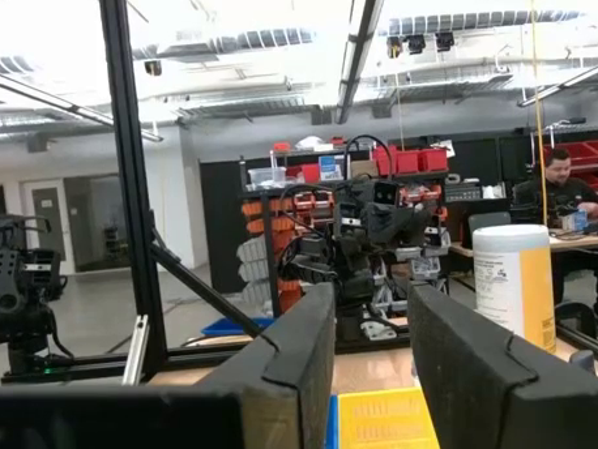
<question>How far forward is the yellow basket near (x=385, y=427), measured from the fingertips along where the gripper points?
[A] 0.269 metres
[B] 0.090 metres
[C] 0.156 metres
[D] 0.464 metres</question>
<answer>A</answer>
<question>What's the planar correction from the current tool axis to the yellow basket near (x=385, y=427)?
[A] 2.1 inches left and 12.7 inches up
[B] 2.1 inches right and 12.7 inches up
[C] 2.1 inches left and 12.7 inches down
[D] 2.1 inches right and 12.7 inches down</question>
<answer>D</answer>
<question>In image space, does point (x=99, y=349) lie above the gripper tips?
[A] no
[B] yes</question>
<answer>A</answer>
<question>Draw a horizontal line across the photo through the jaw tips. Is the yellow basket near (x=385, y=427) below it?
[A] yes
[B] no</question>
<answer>A</answer>
